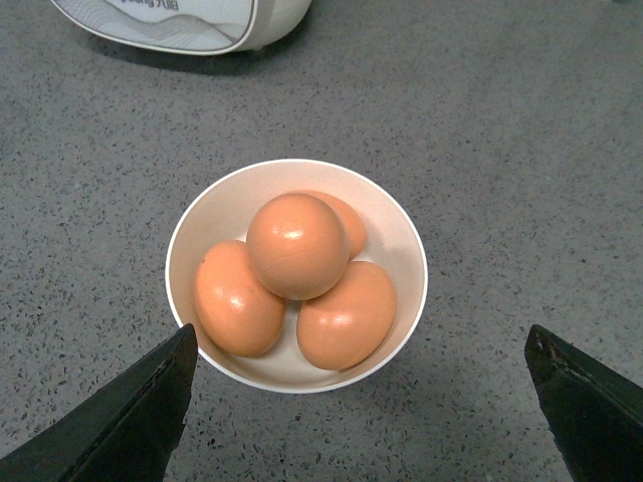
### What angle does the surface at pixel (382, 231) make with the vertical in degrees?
32°

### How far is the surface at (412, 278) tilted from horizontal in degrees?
64°

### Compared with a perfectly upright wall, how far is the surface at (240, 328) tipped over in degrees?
58°

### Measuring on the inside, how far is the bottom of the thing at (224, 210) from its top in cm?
3.7 cm

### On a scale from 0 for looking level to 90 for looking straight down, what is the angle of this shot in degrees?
58°

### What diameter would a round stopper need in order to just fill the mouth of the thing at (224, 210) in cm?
11.4 cm

